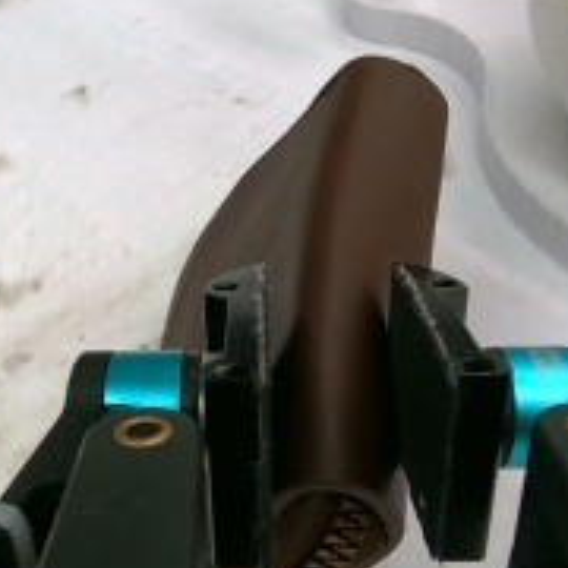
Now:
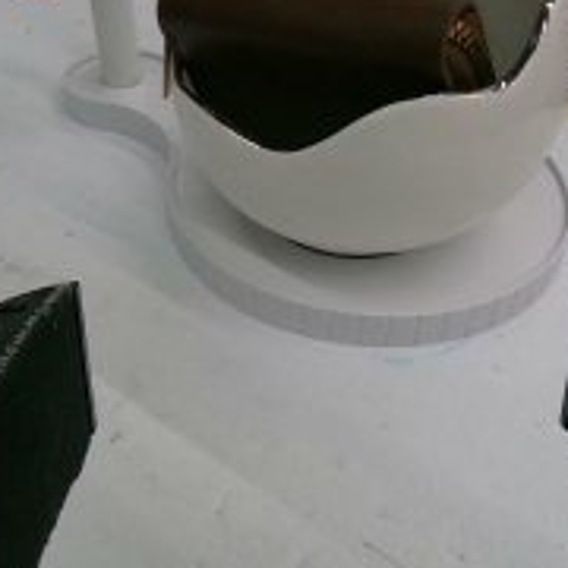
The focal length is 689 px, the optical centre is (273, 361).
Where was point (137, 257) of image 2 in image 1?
[444, 206]
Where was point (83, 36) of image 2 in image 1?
out of view
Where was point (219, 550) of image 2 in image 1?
out of view
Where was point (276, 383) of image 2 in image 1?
out of view
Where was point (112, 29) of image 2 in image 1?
out of view
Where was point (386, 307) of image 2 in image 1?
out of view
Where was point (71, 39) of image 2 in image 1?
out of view
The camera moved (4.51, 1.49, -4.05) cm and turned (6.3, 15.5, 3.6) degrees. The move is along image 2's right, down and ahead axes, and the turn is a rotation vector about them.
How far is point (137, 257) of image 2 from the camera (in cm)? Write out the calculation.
Same point in image 1: (444, 206)
Lens distortion: small
With the camera's turn undone = (444, 206) rotated by (-6.3, -15.5, -3.6) degrees = (246, 283)
Disparity in x = 246 - 137 = 109 px
Pixels from centre = 246 - 273 = -27 px
Depth = (focal length * move right - pixels from centre * move ahead) / disparity = (689 * 4.51 - (-27) * (-4.05)) / 109 = (3107.39 - 109.35) / 109 = 2998.04 / 109 = 27.5 cm
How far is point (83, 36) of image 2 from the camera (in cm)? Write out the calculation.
Same point in image 1: out of view, so can't triangulate
Depth by eye: about 40.6 cm
